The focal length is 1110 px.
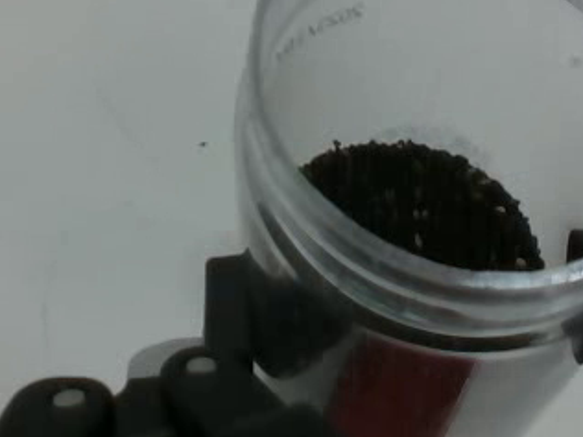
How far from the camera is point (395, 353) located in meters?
0.162

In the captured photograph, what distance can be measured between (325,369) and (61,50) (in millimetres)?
482

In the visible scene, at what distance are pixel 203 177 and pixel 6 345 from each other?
0.430ft

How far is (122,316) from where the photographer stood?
52.4 centimetres

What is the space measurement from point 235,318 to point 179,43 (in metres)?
0.477

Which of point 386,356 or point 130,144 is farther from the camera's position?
point 130,144

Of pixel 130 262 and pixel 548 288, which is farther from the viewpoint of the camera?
pixel 130 262

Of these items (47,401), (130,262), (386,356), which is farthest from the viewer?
(130,262)

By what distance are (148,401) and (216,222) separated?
0.411 meters

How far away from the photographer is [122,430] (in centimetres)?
14.0

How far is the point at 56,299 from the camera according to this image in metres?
0.528

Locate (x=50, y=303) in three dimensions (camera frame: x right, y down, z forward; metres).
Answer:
(-0.114, 0.040, 0.527)

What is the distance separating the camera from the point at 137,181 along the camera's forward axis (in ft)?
1.867

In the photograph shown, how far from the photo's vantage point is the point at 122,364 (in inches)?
20.08

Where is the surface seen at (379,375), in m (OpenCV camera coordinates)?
(0.013, 0.023, 0.168)

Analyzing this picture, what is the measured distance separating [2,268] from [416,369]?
1.328 ft

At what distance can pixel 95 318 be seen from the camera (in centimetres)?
52.3

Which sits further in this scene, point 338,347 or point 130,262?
point 130,262

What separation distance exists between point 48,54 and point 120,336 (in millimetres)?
187

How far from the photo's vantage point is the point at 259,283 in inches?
6.94

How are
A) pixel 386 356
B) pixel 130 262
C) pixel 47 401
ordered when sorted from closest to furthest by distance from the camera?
pixel 47 401, pixel 386 356, pixel 130 262

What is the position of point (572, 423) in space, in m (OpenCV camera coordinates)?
(0.122, 0.089, 0.499)

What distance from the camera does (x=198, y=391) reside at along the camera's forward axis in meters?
0.138
